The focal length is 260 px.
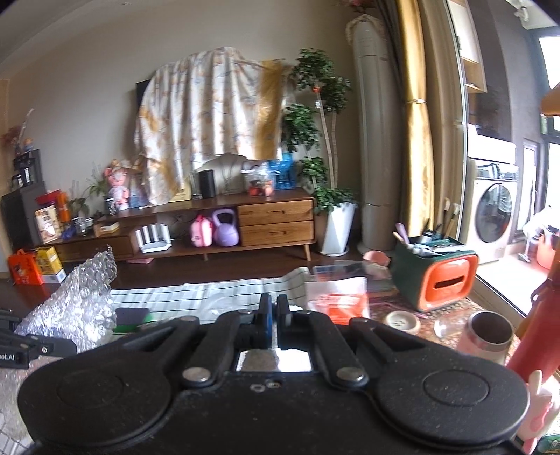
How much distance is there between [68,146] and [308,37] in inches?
90.90

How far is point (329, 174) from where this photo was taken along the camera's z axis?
182.6cm

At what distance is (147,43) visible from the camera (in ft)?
4.998

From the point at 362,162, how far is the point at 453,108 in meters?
0.788

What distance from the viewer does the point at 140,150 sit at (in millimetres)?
1709

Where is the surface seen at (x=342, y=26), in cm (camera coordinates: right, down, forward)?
(54.3, -170.2, 152.1)

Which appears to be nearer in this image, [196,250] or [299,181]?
[196,250]

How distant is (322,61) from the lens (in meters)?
1.386

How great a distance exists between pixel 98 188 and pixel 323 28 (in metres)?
2.274

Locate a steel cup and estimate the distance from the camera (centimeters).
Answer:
[486,332], 29.6 centimeters

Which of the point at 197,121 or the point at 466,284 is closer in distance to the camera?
the point at 466,284

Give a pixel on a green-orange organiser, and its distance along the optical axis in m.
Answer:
[437, 276], 0.480 m

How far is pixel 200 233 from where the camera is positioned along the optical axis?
180.2cm

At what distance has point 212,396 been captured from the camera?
0.161 feet

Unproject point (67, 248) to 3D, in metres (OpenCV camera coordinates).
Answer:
(-1.814, 0.084, 1.751)

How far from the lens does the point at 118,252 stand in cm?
180.2

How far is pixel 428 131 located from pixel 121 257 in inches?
93.88

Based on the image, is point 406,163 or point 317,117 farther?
point 317,117

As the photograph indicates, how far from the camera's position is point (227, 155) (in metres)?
1.946
